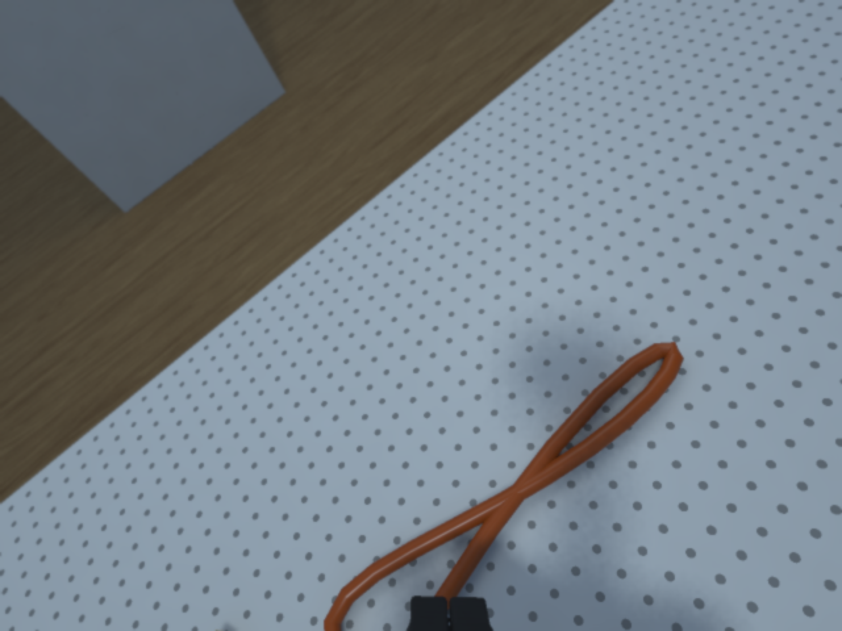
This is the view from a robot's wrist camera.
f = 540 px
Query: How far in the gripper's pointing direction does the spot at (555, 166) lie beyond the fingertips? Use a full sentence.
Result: For the fingertips to be even with the spot at (555, 166), the arm must advance 0.162 m.
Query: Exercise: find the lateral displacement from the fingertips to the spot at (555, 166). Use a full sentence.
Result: The arm's lateral step to align the jaws with the spot at (555, 166) is 0.064 m right.
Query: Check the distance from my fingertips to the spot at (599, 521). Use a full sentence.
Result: From the end effector fingertips to the spot at (599, 521) it is 0.071 m.
